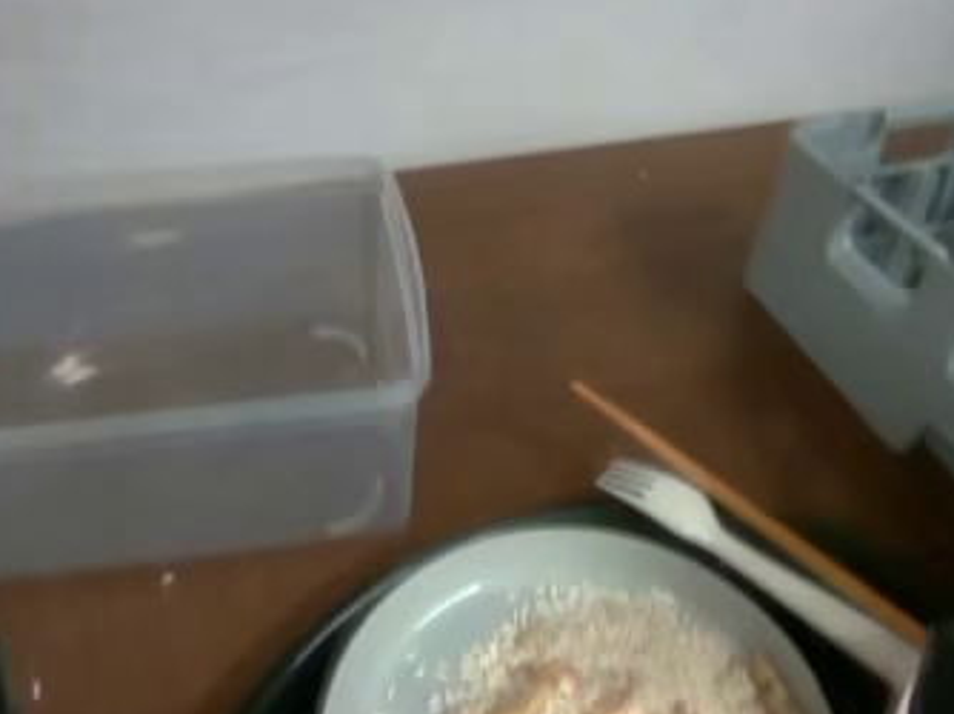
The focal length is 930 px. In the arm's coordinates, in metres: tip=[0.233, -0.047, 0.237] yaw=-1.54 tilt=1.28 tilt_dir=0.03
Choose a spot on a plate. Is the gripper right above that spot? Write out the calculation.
Plate: pixel (378, 704)
Spot straight below the gripper: below the picture
Error right in the picture ≈ -0.027 m
Error up in the picture ≈ 0.113 m
Picture right, in the arm's axes = (cos(yaw), sin(yaw)) = (cos(-1.54), sin(-1.54)) = (0.031, -1.000)
Picture up, in the arm's axes = (-sin(yaw), cos(yaw)) = (1.000, 0.031)
Move = error right * picture right + error up * picture up = -0.027 * (0.031, -1.000) + 0.113 * (1.000, 0.031) = (0.112, 0.031) m
New position = tip + move = (0.233, -0.047) + (0.112, 0.031) = (0.345, -0.016) m
Length of the move = sqrt(0.112^2 + 0.031^2) = 0.116 m
Lined up (within 0.02 m)? 0.116 >= 0.02, so no
